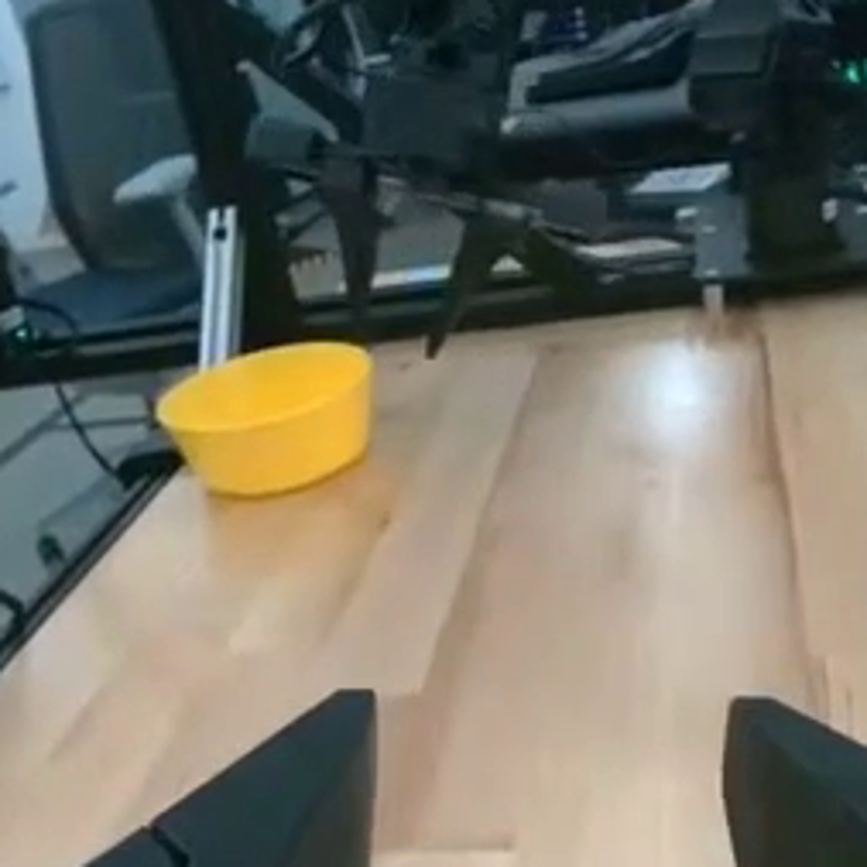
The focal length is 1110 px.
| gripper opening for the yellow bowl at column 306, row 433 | 103 millimetres |
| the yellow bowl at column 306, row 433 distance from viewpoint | 579 millimetres |
